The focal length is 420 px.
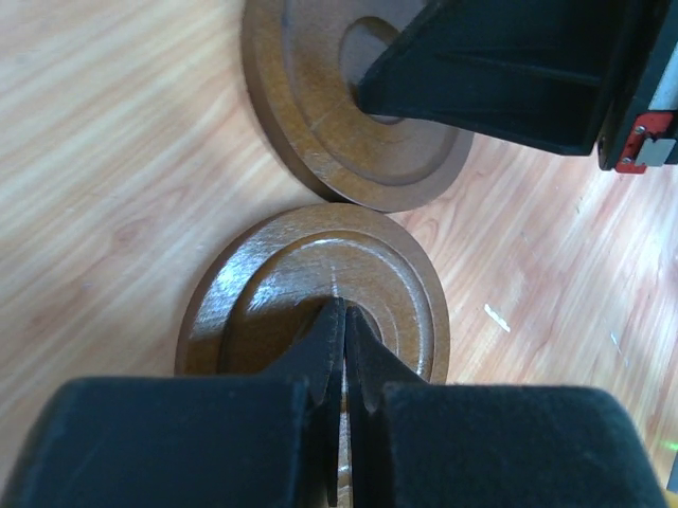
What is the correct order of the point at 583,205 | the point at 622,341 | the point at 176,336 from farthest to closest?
the point at 622,341 → the point at 583,205 → the point at 176,336

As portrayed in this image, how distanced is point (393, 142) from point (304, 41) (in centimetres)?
4.8

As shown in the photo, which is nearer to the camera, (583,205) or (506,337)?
(506,337)

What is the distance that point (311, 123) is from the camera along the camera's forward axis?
14.1 cm

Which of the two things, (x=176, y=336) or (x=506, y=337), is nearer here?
(x=176, y=336)

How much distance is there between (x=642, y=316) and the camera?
1.082 feet

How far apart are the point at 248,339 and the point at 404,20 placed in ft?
0.451

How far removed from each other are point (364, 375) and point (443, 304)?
0.322 feet

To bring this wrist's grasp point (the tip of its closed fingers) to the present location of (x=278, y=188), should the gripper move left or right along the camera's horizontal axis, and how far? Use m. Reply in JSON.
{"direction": "left", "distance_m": 0.023}

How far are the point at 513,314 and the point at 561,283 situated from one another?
5.5 centimetres

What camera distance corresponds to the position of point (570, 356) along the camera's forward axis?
0.862 ft

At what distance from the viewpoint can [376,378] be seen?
79 millimetres

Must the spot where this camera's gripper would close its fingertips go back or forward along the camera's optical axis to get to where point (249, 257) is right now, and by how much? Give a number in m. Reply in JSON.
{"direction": "back", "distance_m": 0.019}

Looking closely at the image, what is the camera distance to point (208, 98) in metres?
0.129

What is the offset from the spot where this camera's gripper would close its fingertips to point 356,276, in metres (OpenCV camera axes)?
(0.005, -0.012, 0.001)

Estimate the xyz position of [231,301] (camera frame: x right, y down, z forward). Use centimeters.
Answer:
(-3.5, 1.3, 12.8)

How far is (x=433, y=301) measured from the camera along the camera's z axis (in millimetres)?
168

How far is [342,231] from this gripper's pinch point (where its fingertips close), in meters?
0.028

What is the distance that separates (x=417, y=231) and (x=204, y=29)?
0.111 metres

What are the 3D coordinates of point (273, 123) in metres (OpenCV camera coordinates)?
(-0.023, -0.044, 0.135)

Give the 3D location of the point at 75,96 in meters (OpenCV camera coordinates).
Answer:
(-0.072, -0.043, 0.109)

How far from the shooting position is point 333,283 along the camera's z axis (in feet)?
0.479

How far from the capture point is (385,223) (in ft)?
0.512

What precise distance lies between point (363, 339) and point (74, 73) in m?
0.103

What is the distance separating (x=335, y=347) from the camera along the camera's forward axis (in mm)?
99

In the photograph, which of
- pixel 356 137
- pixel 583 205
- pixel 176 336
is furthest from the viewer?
pixel 583 205

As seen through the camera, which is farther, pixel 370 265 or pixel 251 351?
pixel 370 265
